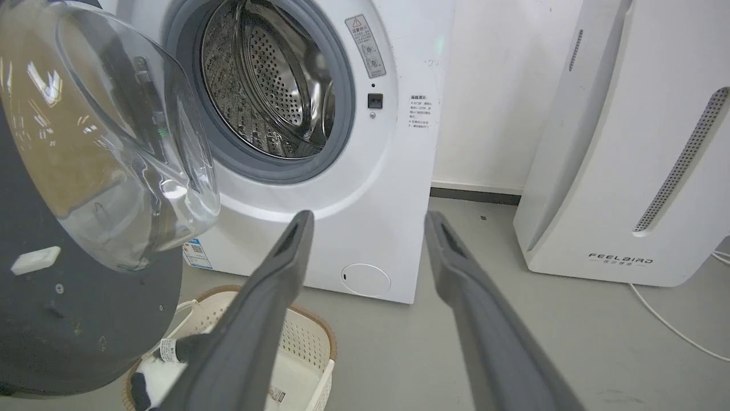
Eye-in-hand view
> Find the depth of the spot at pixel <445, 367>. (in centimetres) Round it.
56
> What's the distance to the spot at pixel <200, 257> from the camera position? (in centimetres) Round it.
72
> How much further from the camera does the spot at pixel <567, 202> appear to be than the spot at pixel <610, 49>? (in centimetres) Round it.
15
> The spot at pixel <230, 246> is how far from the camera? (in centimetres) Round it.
67
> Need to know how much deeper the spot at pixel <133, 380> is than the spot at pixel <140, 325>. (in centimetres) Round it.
14
